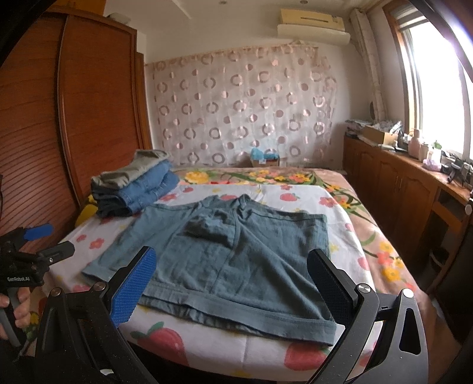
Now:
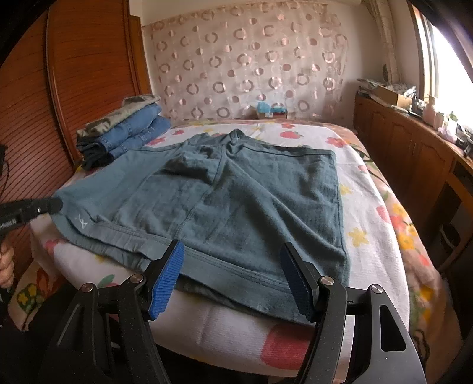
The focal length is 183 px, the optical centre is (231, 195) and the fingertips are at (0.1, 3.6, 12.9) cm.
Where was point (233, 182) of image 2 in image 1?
[250, 248]
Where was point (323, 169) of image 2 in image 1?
[317, 233]
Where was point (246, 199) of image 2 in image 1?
[262, 262]
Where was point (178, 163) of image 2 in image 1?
[200, 229]
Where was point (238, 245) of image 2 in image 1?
[260, 295]
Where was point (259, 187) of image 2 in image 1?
[270, 252]
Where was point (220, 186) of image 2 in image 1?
[240, 251]
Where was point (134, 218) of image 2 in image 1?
[169, 275]
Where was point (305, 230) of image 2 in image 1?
[306, 283]
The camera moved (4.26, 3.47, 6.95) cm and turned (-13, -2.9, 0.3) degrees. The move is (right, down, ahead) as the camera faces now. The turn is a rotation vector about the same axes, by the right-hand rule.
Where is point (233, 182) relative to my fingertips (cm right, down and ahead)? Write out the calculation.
In image 1: (250, 248)
Lens distortion: small
Corrected for the turn = (250, 248) rotated by (13, 2.9, -0.3) degrees = (259, 205)
Shift in x = 259 - 233 = 26 px
Pixels from centre = 259 - 231 = 28 px
Depth = (focal length * move right - pixels from centre * move ahead) / shift = (183 * 4.26 - 28 * 6.95) / 26 = (779.58 - 194.6) / 26 = 584.98 / 26 = 22.5 cm
Right of the camera = (x - centre x) * depth / focal length = (233 - 231) * 22.5 / 183 = 0.2 cm
Down from the camera = (y - centre y) * depth / focal length = (182 - 195) * 22.5 / 183 = -1.6 cm
Offset = (right, down, depth) - fingertips = (0.2, -1.6, 22.5) - (0.1, 3.6, 12.9) = (0.1, -5.2, 9.6) cm
Would the fingertips close on that exact spot? no
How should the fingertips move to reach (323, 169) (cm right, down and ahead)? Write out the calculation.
In image 1: (317, 233)
Lens distortion: too large to triangulate
Depth by eye ≈ 22.6 cm
Right of the camera ≈ 12.6 cm
Down from the camera ≈ -3.6 cm
Offset = (right, down, depth) - fingertips = (12.6, -3.6, 22.6) - (0.1, 3.6, 12.9) = (12.5, -7.2, 9.7) cm
Would the fingertips close on that exact spot? no
